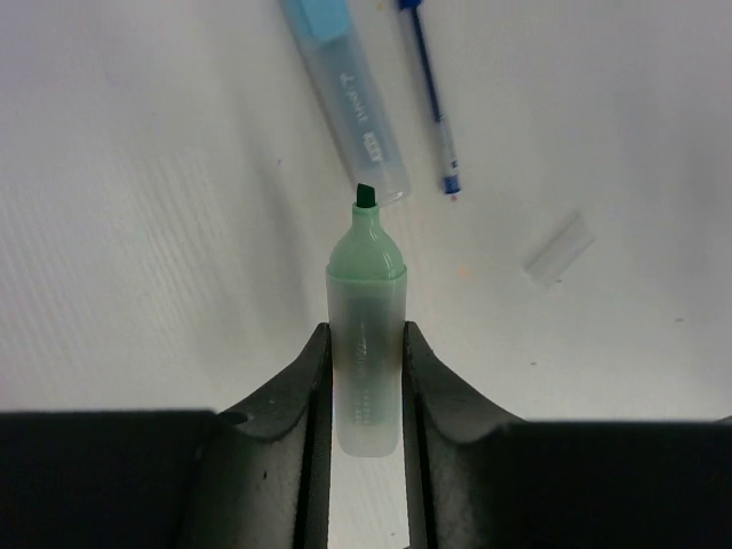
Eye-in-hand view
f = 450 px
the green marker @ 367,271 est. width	2.3 cm
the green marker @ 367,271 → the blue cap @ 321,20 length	11.6 cm
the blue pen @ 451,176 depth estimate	21.9 cm
